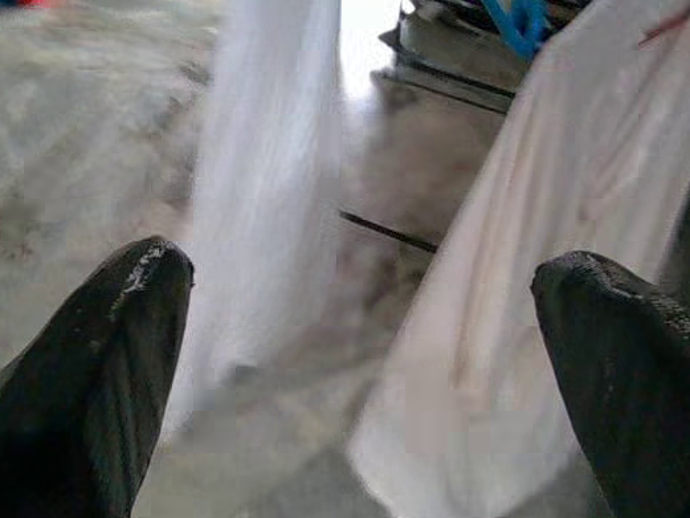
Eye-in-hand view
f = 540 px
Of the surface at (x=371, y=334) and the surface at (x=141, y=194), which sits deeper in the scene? I'd go with the surface at (x=141, y=194).
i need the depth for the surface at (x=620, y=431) That's 0.078 metres.
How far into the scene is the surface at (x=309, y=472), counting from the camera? Depth: 0.828 metres.
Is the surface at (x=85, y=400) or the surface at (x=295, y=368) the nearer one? It's the surface at (x=85, y=400).
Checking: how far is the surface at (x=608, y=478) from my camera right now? Maybe 0.081 metres.
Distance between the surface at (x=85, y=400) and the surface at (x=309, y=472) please It comes to 0.831 metres.
